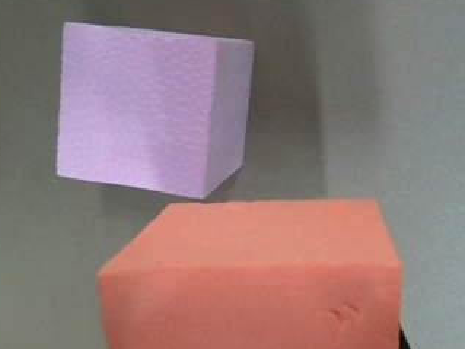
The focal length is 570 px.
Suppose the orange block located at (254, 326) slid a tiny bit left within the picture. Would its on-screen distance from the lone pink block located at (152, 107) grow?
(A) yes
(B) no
(B) no
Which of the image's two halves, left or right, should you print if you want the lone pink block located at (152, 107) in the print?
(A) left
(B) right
(A) left
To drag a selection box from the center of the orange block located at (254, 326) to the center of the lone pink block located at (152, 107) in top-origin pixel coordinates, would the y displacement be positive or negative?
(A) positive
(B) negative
(B) negative
